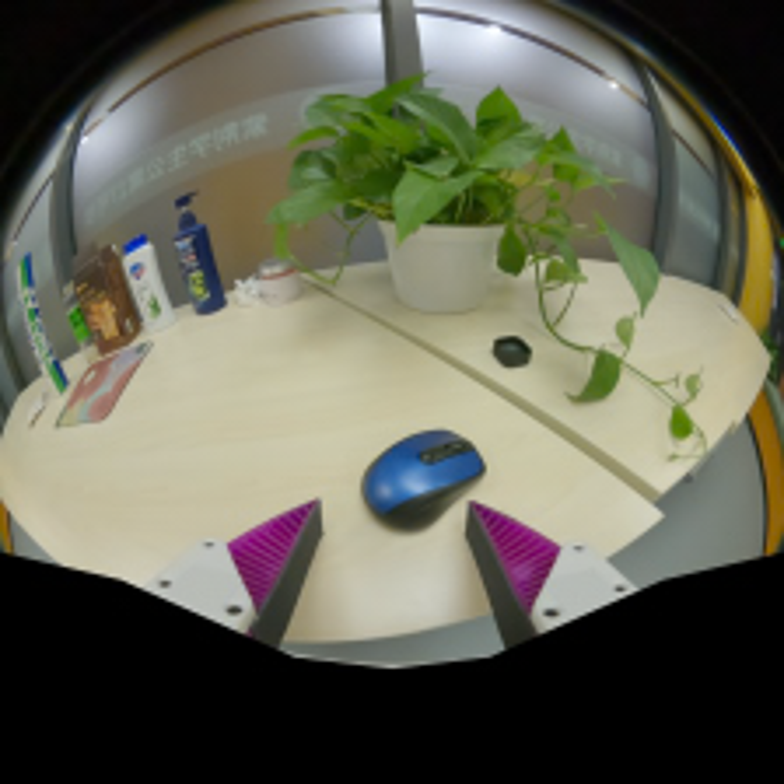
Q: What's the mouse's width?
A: 53 millimeters.
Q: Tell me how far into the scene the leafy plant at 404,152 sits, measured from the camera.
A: 268 millimeters.
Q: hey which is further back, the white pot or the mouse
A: The white pot.
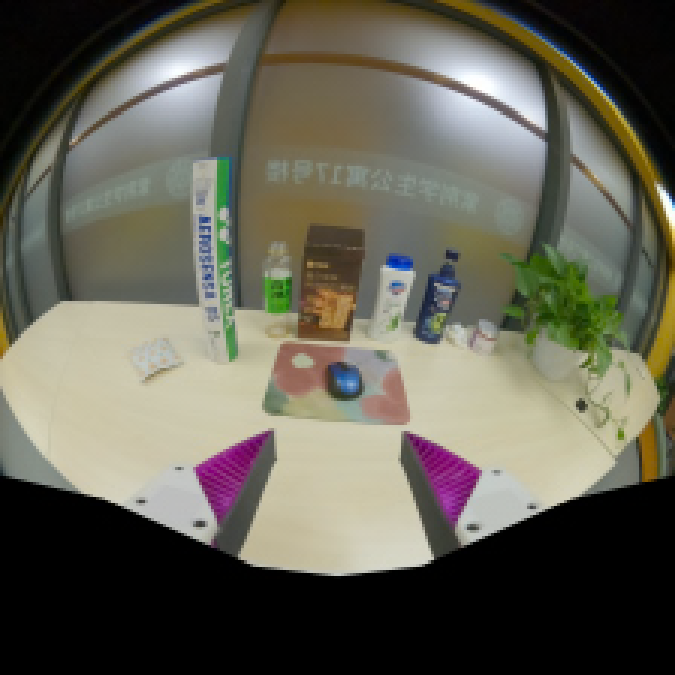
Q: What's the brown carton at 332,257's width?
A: 110 millimeters.
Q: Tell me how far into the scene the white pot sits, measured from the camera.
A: 542 millimeters.
